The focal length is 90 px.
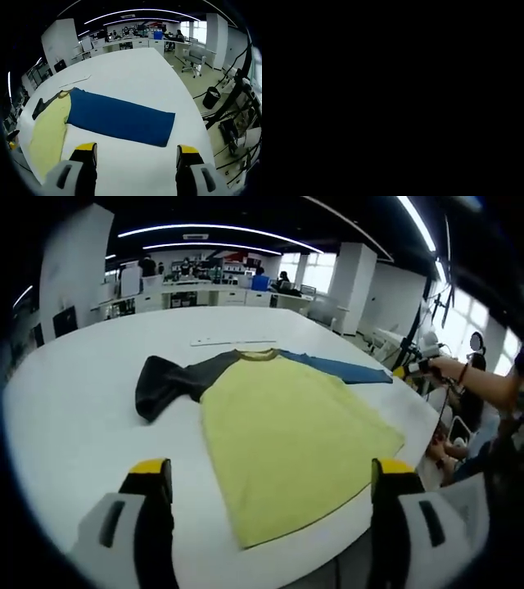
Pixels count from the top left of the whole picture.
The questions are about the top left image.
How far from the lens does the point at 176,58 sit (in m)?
2.610

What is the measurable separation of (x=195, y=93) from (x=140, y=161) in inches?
65.08

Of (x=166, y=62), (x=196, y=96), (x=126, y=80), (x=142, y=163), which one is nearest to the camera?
(x=142, y=163)

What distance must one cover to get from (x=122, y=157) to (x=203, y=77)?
8.241 ft

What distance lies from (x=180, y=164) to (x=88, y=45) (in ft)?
8.662

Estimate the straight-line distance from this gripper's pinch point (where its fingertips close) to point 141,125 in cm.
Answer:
7.2

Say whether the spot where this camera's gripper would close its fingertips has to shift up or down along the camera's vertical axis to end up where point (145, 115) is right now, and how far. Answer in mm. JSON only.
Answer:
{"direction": "up", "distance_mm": 31}

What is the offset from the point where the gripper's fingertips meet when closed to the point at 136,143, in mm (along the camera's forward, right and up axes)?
(48, -8, -28)

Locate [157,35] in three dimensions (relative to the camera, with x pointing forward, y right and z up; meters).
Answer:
(1.630, 0.585, 1.814)

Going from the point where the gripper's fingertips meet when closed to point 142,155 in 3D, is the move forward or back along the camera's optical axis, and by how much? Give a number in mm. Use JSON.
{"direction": "forward", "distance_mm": 28}

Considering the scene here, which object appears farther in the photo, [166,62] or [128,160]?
[166,62]

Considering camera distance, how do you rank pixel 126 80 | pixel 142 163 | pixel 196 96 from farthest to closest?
pixel 196 96
pixel 126 80
pixel 142 163

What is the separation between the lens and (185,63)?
194.6 cm

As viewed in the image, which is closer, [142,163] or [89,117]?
[142,163]

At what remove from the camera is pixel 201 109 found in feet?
3.574

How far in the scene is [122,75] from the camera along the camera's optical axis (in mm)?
376

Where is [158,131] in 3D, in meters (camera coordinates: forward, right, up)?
(0.184, 0.053, -0.059)

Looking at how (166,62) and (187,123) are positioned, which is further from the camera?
(166,62)

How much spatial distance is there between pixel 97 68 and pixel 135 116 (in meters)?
0.457

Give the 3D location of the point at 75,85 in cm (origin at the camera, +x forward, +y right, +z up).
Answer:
(38.6, -32.5, 10.7)

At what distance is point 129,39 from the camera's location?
1987 millimetres

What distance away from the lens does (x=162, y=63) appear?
447 millimetres

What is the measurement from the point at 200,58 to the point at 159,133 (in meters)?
2.451

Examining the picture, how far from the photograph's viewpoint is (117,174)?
0.428 ft

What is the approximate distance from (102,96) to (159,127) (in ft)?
0.700

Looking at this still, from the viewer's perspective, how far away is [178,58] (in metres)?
2.437

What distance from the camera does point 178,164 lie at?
0.070 meters
